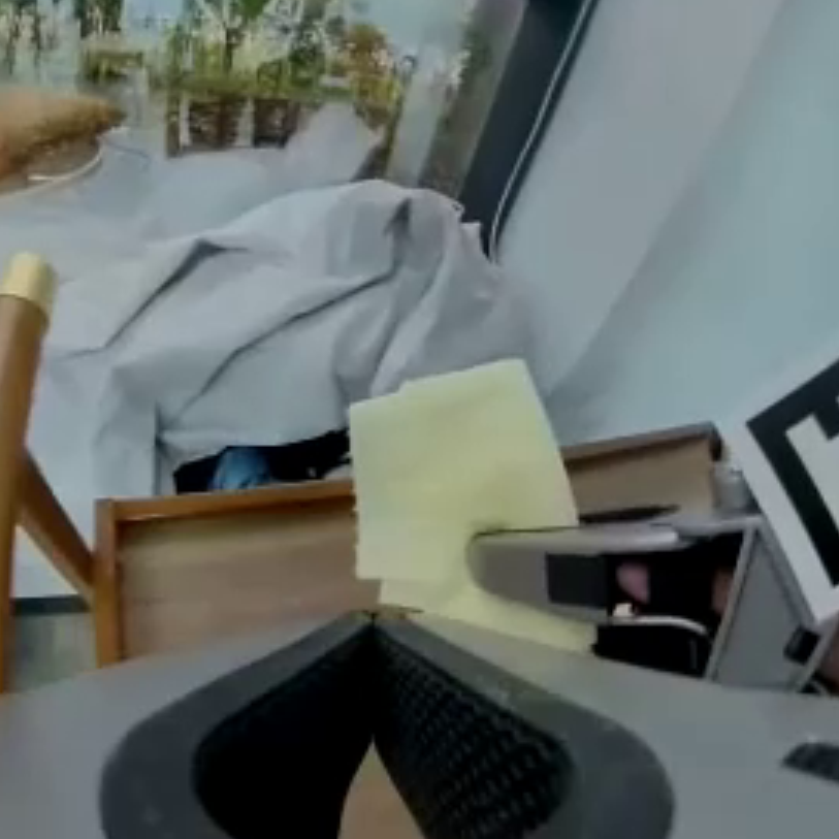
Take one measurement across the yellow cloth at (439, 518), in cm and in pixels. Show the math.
True size ≈ 9.8 cm
Edge pixels: (361, 529), (573, 501)
Apparent size = sqrt((573 - 361)^2 + (529 - 501)^2) = 214 px
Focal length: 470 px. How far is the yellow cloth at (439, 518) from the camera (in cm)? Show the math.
Depth = focal length * true size / apparent size = 470 * 9.8 / 214 = 21.5 cm
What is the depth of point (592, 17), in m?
0.456
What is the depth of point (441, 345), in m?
0.486
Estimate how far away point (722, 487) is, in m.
0.124
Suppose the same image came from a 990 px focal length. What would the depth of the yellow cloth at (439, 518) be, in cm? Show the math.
Depth = focal length * true size / apparent size = 990 * 9.8 / 214 = 45.3 cm
